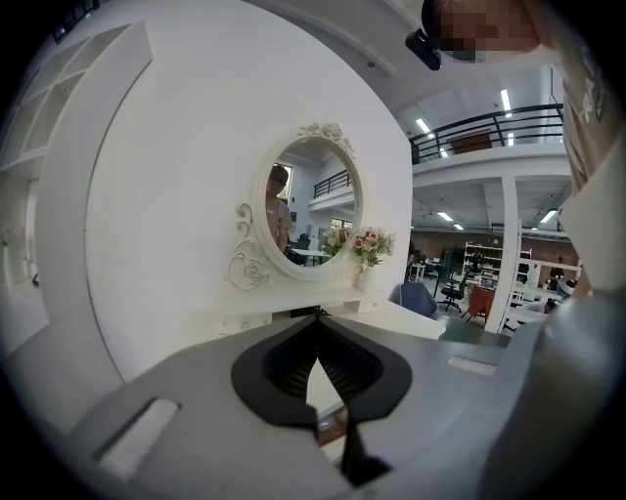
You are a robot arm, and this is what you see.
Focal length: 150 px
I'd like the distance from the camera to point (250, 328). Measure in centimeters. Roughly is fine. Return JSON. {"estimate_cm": 39}
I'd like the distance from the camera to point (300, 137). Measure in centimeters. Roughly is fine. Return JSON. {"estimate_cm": 50}
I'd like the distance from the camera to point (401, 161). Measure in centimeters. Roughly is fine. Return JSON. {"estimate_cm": 92}
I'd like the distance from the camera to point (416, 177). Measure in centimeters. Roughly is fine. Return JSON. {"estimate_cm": 260}
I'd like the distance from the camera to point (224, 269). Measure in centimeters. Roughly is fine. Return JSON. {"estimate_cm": 46}
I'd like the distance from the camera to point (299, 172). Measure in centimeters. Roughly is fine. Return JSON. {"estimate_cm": 56}
